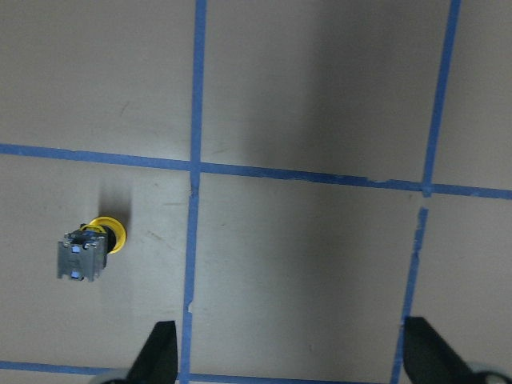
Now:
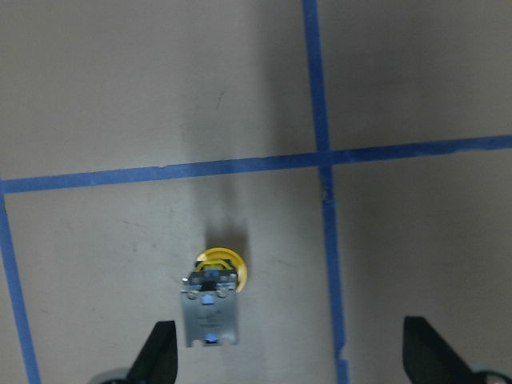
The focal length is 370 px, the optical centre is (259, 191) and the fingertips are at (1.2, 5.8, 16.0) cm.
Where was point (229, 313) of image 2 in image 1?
[89, 260]
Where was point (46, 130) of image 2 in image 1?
out of view
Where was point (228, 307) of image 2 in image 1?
[89, 257]
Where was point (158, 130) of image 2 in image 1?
[74, 124]
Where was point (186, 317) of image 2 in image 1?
[59, 258]
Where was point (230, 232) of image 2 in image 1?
[118, 207]
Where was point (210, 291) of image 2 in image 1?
[77, 244]
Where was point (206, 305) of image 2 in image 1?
[74, 252]
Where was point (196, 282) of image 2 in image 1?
[73, 237]
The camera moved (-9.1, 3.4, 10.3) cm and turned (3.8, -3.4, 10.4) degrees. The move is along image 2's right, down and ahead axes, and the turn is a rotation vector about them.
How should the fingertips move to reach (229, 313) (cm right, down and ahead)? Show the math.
Same point in image 1: (89, 260)
Lens distortion: small
Without the rotation = (89, 260) rotated by (-3.8, 3.4, -10.4) degrees = (129, 311)
Parallax in x = 129 - 229 = -100 px
Pixels from centre = 129 - 259 = -130 px
Depth = (focal length · move right - pixels from centre · move ahead) / parallax = (370 · (-9.1) - (-130) · 10.3) / (-100) = (-3367 - (-1339)) / (-100) = -2028 / (-100) = 20.3 cm
Right of the camera = (x - centre x) · depth / focal length = (229 - 259) · 20.3 / 370 = -1.6 cm
Down from the camera = (y - centre y) · depth / focal length = (313 - 191) · 20.3 / 370 = 6.7 cm
Offset = (right, down, depth) - fingertips = (-1.6, 6.7, 20.3) - (1.2, 5.8, 16.0) = (-2.8, 0.9, 4.3) cm
Between the fingers? no
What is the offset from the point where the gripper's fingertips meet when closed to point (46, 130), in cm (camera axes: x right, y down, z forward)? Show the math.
Same point in image 1: out of view, so can't triangulate
Depth ≈ 26.4 cm
Right of the camera = (x - centre x) · depth / focal length = (46 - 259) · 26.4 / 370 = -15.2 cm
Down from the camera = (y - centre y) · depth / focal length = (130 - 191) · 26.4 / 370 = -4.4 cm
Offset = (right, down, depth) - fingertips = (-15.2, -4.4, 26.4) - (1.2, 5.8, 16.0) = (-16.4, -10.2, 10.4) cm
Between the fingers? no
